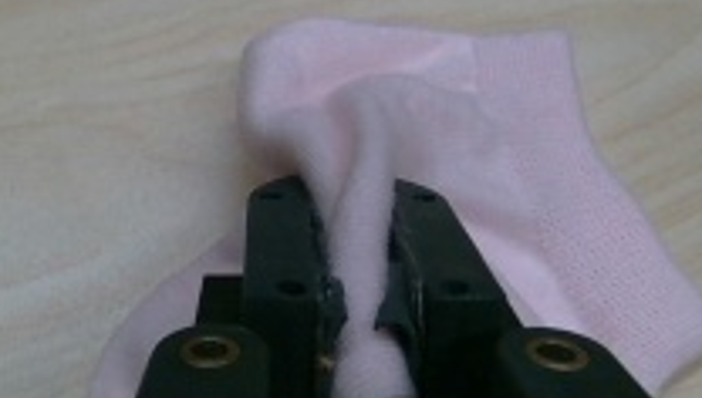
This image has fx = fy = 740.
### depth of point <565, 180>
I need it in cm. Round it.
approx. 12cm

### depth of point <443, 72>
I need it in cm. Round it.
approx. 11cm

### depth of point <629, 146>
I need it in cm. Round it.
approx. 14cm

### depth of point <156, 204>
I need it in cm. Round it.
approx. 12cm

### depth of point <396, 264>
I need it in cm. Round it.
approx. 9cm

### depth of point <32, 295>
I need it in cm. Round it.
approx. 11cm

